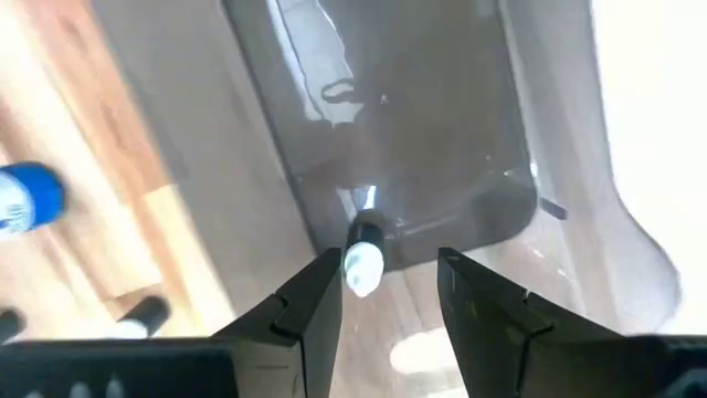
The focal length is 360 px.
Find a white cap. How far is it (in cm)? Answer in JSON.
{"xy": [365, 254], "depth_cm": 14.8}
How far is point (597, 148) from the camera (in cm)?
17.8
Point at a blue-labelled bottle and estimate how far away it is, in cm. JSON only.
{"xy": [33, 197], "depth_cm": 17.6}
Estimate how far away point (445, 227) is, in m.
0.193
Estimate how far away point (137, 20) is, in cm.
17.1
